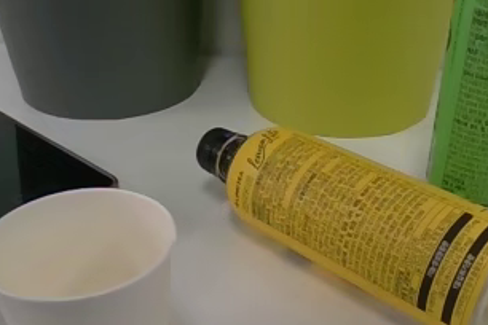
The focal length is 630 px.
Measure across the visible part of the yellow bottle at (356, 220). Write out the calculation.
Actual span ~ 5.9 cm
Edge pixels: (333, 271), (382, 166)
Span in pixels = sqrt((382 - 333)**2 + (271 - 166)**2) = 116 px
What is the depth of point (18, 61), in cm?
50.3
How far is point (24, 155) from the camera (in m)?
0.387
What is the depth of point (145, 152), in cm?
46.8
